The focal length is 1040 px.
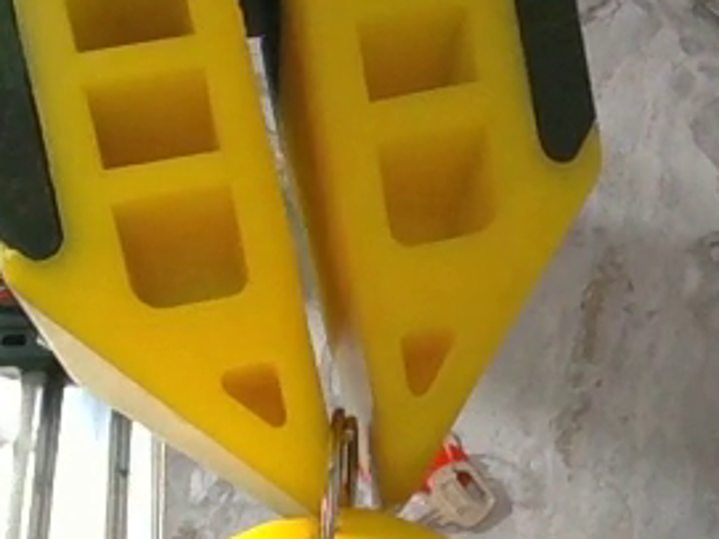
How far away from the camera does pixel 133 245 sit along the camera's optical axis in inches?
3.73

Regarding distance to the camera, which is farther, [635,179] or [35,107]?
[635,179]

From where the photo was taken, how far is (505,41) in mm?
96

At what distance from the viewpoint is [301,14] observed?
0.317 feet

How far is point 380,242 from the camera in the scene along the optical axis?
0.094 meters

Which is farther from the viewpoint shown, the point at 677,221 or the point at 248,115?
the point at 677,221

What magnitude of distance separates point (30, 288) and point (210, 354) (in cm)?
1.7

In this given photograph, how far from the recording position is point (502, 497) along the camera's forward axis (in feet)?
1.402

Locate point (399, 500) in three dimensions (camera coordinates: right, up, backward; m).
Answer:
(0.004, -0.021, -0.098)

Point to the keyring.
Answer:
(335,473)

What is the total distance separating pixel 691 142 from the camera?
57.0 cm

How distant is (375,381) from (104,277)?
2.6 centimetres

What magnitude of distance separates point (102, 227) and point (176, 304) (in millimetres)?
14

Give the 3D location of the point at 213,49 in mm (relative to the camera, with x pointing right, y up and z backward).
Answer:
(-13, 20, -92)

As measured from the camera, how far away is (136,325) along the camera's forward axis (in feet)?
0.300

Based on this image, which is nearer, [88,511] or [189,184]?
[189,184]

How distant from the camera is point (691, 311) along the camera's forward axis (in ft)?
1.619
